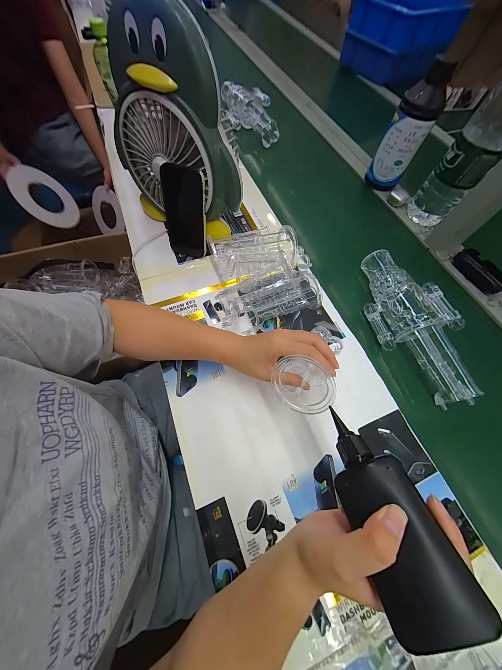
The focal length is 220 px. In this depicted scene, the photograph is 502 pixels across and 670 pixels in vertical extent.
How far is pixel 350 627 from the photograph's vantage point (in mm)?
250

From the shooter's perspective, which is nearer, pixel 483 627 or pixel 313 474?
pixel 483 627

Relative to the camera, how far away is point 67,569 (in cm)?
17.9

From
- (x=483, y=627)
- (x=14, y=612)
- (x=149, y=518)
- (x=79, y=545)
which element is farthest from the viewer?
(x=149, y=518)

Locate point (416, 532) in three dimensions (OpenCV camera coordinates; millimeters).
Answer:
(107, 127, 141)

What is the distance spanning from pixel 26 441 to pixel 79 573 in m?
0.121

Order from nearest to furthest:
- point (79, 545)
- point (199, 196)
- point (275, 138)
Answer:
point (79, 545) < point (199, 196) < point (275, 138)

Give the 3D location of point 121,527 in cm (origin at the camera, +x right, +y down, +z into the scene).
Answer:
(-14.1, 20.9, 23.8)

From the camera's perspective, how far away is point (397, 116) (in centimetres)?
47.1

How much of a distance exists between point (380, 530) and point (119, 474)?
26.7cm

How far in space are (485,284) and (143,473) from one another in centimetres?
74.6

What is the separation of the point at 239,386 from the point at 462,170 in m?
0.598

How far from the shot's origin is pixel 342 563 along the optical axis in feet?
0.479

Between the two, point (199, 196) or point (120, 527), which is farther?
point (199, 196)

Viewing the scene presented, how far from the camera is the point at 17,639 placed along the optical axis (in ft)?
0.471

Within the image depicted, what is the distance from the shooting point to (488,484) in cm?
44.7

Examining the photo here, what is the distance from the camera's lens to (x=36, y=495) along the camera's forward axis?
19.0cm

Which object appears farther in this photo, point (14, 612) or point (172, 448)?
point (172, 448)

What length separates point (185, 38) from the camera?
262 millimetres

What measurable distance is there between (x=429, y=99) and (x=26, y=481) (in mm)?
834

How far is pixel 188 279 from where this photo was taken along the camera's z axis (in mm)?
425

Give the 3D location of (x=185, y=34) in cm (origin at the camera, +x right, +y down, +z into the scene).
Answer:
(-7.8, -35.8, 26.1)

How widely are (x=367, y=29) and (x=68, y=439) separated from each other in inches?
55.46
